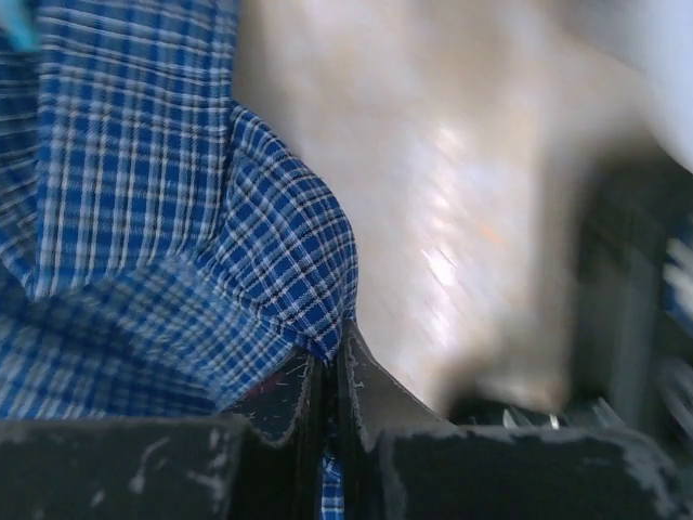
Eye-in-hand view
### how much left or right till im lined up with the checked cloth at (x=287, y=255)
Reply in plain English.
With respect to the gripper tips, the lateral displacement of the checked cloth at (x=287, y=255) is 1.3 cm to the left.

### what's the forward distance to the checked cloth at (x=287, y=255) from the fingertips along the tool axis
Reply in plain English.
Ignoring sideways offset, the checked cloth at (x=287, y=255) is ahead of the fingertips along the gripper's axis by 0.8 cm.

